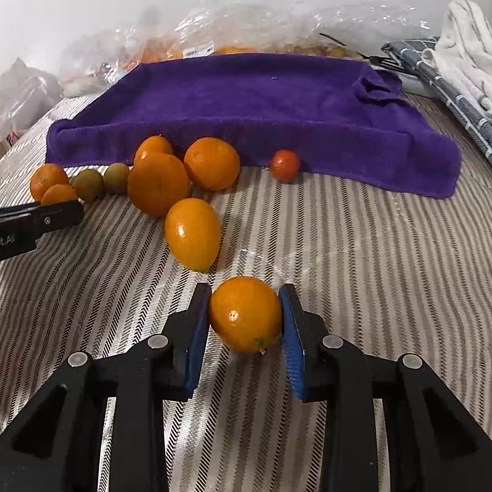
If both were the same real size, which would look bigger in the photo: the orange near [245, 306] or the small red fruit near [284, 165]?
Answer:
the orange
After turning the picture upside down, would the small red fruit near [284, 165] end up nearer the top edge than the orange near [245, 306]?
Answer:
no
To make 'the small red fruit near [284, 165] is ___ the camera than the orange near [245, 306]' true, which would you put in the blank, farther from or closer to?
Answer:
farther from
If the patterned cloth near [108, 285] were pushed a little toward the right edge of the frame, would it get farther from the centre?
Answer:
no
